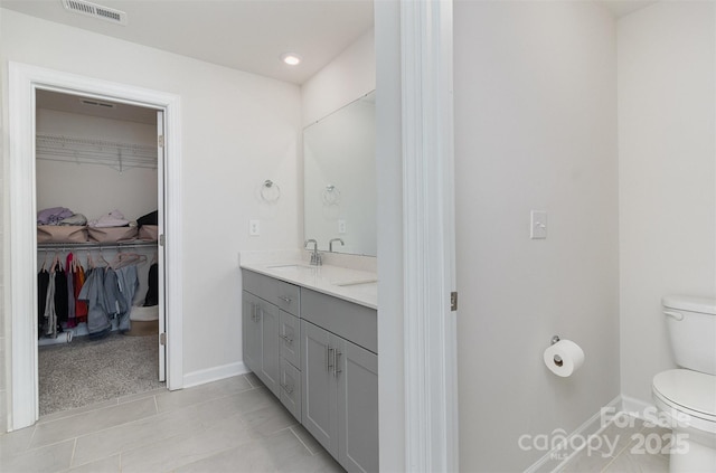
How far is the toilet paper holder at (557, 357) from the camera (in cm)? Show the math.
Endpoints: (555, 335), (559, 366)
Actual size ≈ 12.6 cm
Size in pixels = √((559 − 555)² + (366 − 335)²) = 31 px
Focal length ≈ 340 px
Distance = focal length × actual size / size in pixels = 340 × 12.6 / 31 = 138.2 cm
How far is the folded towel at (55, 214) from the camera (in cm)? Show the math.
Endpoints: (36, 215), (73, 214)
Actual size ≈ 36.1 cm
Size in pixels = √((73 − 36)² + (215 − 214)²) = 37 px
Distance = focal length × actual size / size in pixels = 340 × 36.1 / 37 = 331.7 cm
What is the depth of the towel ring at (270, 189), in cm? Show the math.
Endpoints: (270, 179), (270, 203)
Actual size ≈ 19.8 cm
Size in pixels = 203 − 179 = 24 px
Distance = focal length × actual size / size in pixels = 340 × 19.8 / 24 = 280.5 cm
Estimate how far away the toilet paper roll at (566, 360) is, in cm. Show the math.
Endpoints: (577, 344), (549, 371)
Actual size ≈ 15.1 cm
Size in pixels = √((577 − 549)² + (371 − 344)²) = 39 px
Distance = focal length × actual size / size in pixels = 340 × 15.1 / 39 = 131.6 cm
